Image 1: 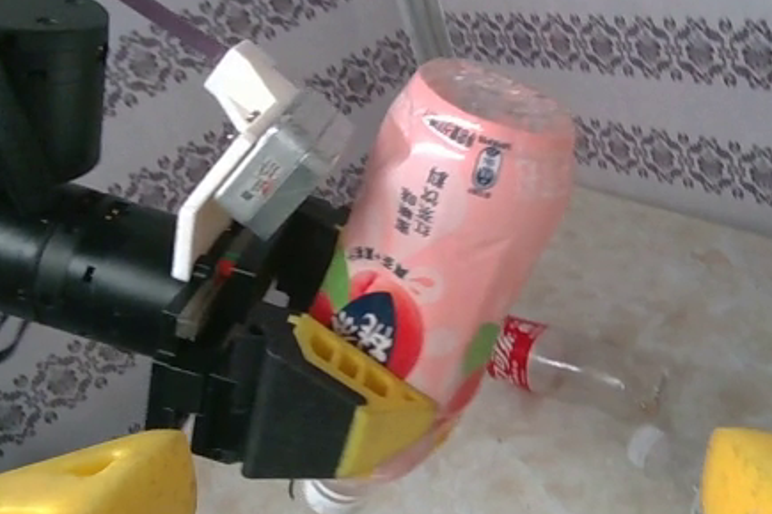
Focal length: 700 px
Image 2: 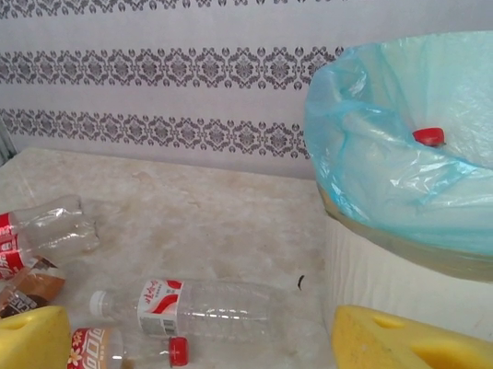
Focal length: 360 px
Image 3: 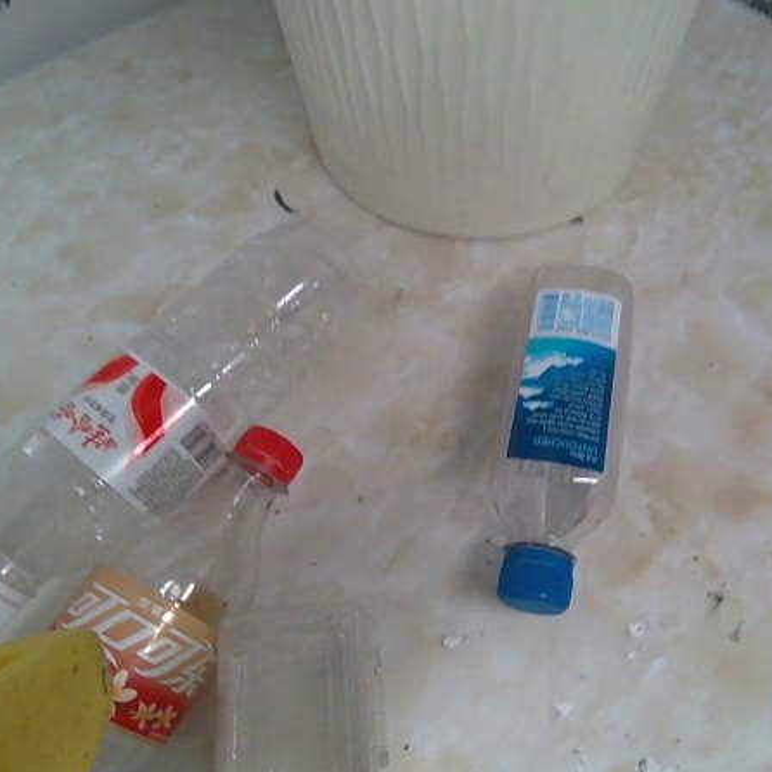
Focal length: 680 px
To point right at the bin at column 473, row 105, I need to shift 0.4 inches to the right and 2.6 inches up.
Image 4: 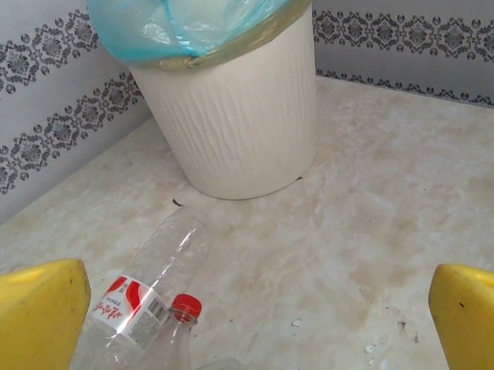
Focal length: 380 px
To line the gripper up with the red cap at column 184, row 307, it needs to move 2.9 inches to the left.
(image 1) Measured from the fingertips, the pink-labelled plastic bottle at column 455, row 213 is 5.4 inches away.
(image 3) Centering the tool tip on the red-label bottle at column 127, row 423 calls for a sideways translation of 5.3 inches to the left.
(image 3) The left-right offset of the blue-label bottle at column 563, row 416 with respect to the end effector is 1.9 inches to the right.
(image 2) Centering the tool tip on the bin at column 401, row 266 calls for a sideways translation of 5.5 inches to the right.
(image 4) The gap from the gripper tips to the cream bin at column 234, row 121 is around 13.6 inches.
